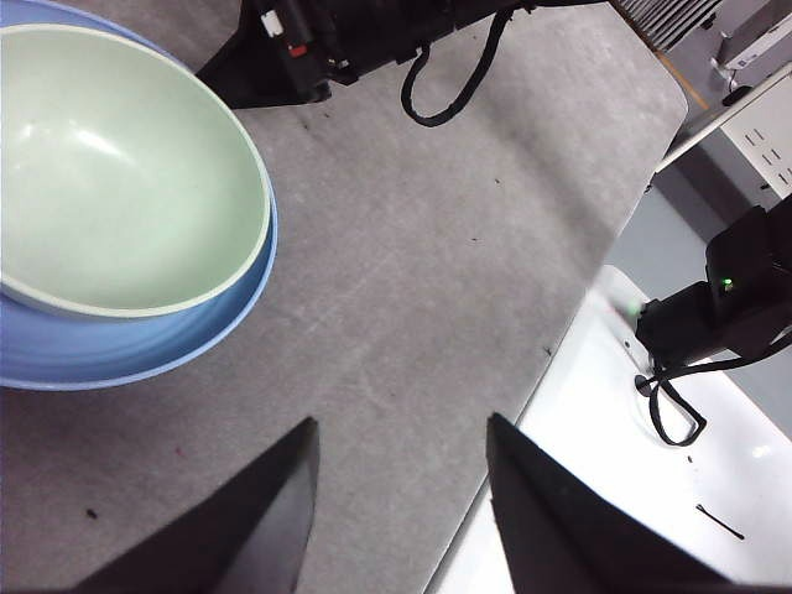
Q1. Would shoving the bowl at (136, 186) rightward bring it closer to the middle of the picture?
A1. yes

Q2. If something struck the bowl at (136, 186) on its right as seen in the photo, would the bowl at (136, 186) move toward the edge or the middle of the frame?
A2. the edge

